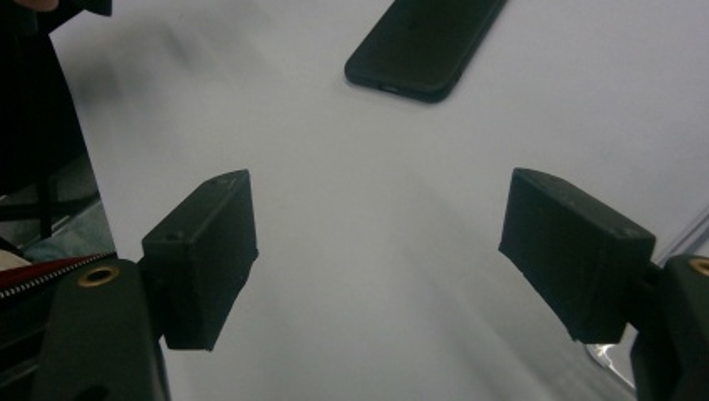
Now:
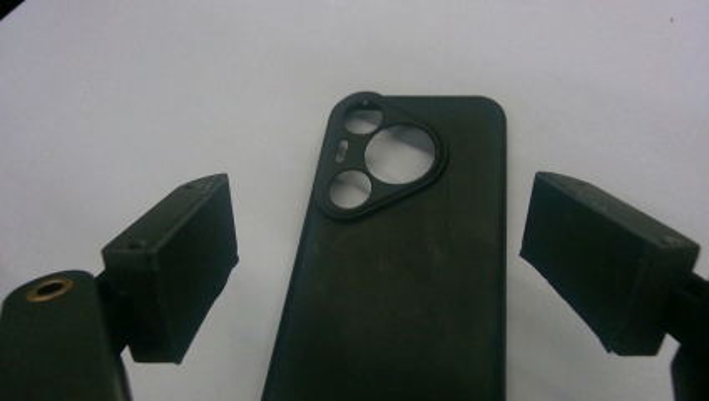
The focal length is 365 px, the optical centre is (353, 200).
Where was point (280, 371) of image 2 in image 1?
[375, 32]
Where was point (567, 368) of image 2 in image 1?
[513, 48]
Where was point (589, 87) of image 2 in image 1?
out of view
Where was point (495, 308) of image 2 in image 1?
[486, 15]
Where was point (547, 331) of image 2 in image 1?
[510, 36]
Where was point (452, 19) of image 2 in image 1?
out of view
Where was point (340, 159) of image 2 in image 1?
out of view
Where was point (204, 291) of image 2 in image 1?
on the gripper
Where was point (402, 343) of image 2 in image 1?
[436, 24]
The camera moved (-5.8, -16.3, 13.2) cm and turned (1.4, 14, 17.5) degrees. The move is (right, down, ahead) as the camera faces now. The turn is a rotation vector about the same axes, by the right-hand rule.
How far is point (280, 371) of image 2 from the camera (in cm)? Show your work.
In image 1: (375, 32)
Lens distortion: small
Without the rotation = (375, 32) rotated by (-1.4, -14, -17.5) degrees = (235, 52)
Disparity in y = 52 - 371 = -319 px
Pixels from centre = 52 - 200 = -148 px
Depth = (focal length · move down - pixels from centre · move ahead) / disparity = (365 · (-16.3) - (-148) · 13.2) / (-319) = (-5949.5 - (-1953.6)) / (-319) = -3995.9 / (-319) = 12.5 cm
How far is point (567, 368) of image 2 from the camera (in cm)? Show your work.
In image 1: (513, 48)
Lens distortion: small
Without the rotation = (513, 48) rotated by (-1.4, -14, -17.5) degrees = (369, 41)
Disparity in y = 41 - 368 = -327 px
Pixels from centre = 41 - 200 = -159 px
Depth = (focal length · move down - pixels from centre · move ahead) / disparity = (365 · (-16.3) - (-159) · 13.2) / (-327) = (-5949.5 - (-2098.8)) / (-327) = -3850.7 / (-327) = 11.8 cm
